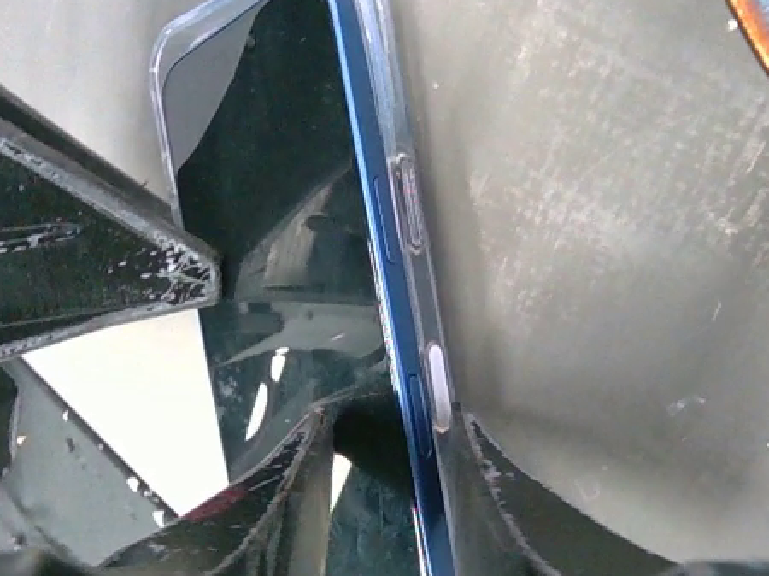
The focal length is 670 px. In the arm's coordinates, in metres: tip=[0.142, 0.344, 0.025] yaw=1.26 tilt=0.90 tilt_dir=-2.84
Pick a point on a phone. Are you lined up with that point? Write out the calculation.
Phone: pixel (282, 122)
Spot straight below the gripper: (393, 423)
Gap right in the image ≈ -0.030 m
Gap up in the image ≈ 0.066 m
Image right, in the arm's axes = (cos(yaw), sin(yaw)) = (cos(1.26), sin(1.26)) = (0.306, 0.952)
Image up, in the arm's axes = (-sin(yaw), cos(yaw)) = (-0.952, 0.306)
Move = gap right * image right + gap up * image up = -0.030 * (0.306, 0.952) + 0.066 * (-0.952, 0.306) = (-0.072, -0.008) m
Goal = tip + move = (0.142, 0.344) + (-0.072, -0.008) = (0.070, 0.336) m
Distance to move = sqrt((-0.072)^2 + (-0.008)^2) = 0.072 m
Lined up (within 0.02 m)? 0.072 >= 0.02, so no
